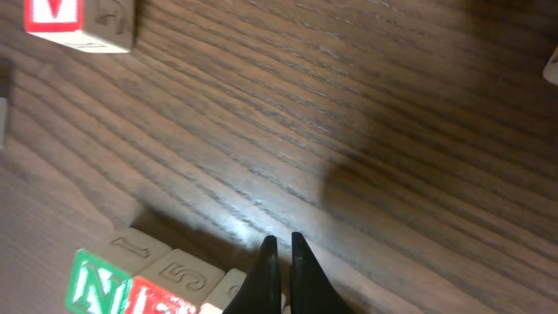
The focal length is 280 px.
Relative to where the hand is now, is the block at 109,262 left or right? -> left
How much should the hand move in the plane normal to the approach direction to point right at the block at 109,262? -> left: 2.8 inches; down: 0.8 inches
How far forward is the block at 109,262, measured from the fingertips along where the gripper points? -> 0.7 inches
